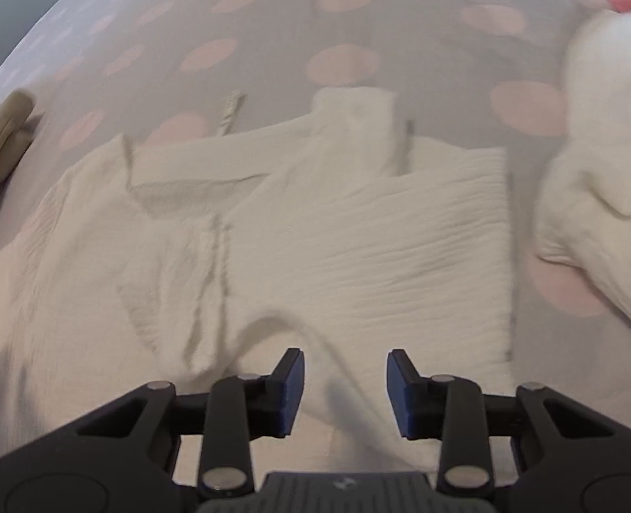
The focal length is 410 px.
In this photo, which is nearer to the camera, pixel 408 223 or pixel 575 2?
pixel 408 223

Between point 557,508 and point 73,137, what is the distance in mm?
555

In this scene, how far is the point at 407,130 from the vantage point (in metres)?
0.308

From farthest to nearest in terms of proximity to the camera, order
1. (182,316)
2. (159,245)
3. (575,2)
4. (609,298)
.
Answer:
(575,2), (159,245), (182,316), (609,298)

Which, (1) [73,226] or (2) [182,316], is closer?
(2) [182,316]

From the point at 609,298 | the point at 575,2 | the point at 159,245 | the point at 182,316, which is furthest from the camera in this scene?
the point at 575,2

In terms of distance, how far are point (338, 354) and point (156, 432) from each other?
0.173 m

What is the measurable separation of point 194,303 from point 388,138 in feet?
0.596

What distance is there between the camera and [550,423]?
0.067 meters

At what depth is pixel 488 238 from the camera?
23.4 centimetres

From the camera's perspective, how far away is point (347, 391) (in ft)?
0.738

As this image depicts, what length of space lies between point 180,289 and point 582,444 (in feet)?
0.889

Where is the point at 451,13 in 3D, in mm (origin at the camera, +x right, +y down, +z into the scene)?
(144, -267, 379)

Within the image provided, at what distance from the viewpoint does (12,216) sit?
1.319 feet

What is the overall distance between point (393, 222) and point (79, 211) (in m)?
0.299

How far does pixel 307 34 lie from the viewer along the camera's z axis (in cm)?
41.4

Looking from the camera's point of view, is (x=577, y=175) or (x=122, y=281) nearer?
(x=577, y=175)

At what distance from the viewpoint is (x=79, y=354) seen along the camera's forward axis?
0.282 metres

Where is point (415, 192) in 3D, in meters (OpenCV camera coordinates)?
(0.063, -0.040, 0.255)

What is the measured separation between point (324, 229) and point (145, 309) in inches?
5.63

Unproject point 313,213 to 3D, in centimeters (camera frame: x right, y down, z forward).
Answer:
(-0.2, -3.0, 28.8)

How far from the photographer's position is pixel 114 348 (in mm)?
276

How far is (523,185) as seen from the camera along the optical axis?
0.848 ft
